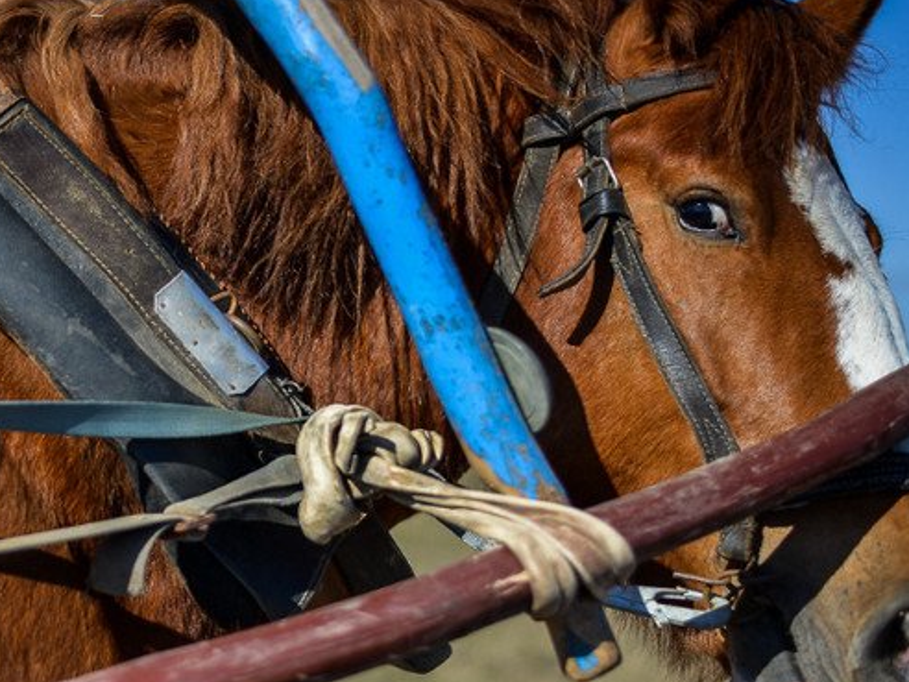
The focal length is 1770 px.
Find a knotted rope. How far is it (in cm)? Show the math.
Pixel: (407, 479)
Opposite edges: (296, 446), (625, 575)
Apparent size = √((625 − 296)² + (575 − 446)²) = 353 px
True size ≈ 24.4 cm
Distance from the camera = focal length × true size / apparent size = 1770 × 24.4 / 353 = 122.3 cm
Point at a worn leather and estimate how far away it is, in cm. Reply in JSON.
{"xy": [56, 280], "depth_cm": 126.3}
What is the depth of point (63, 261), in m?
1.272
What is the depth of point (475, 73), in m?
1.456
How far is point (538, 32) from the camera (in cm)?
149.3
